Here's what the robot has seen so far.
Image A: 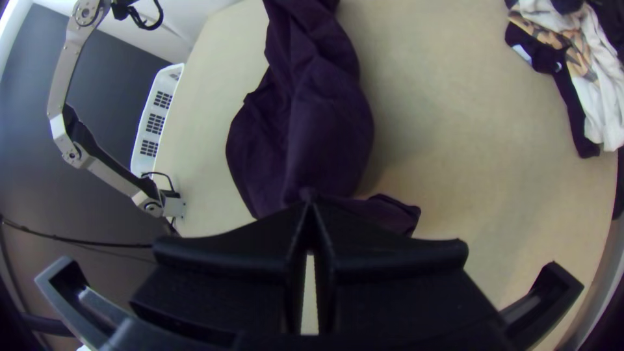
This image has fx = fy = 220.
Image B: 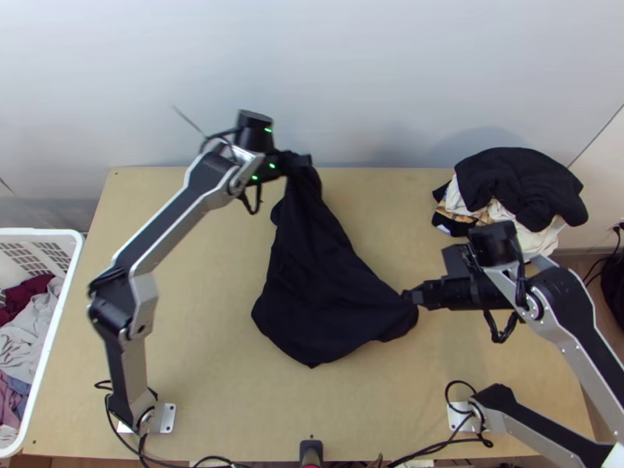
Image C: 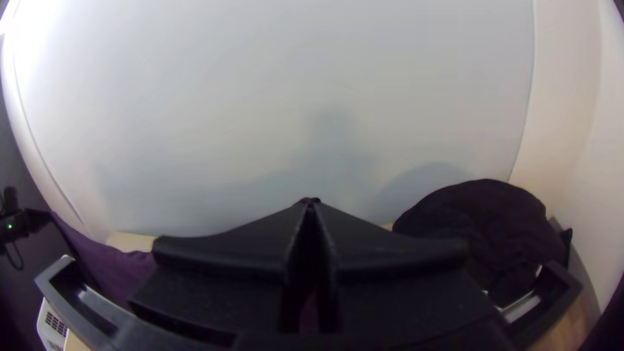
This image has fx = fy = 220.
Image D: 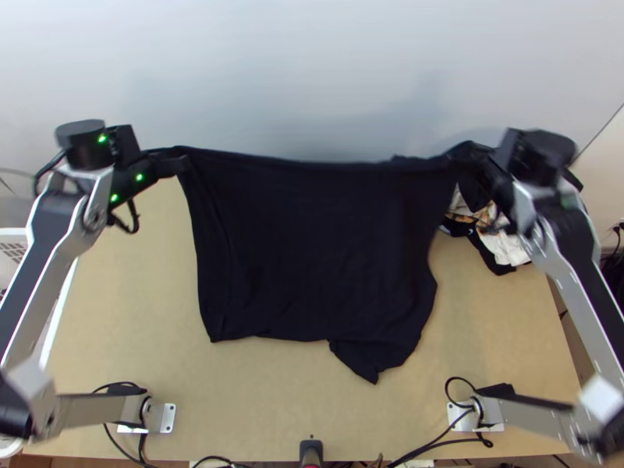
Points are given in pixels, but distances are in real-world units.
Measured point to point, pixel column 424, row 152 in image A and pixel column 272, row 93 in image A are 0.282 m apart.
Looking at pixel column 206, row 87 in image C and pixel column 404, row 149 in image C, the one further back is pixel column 404, row 149 in image C.
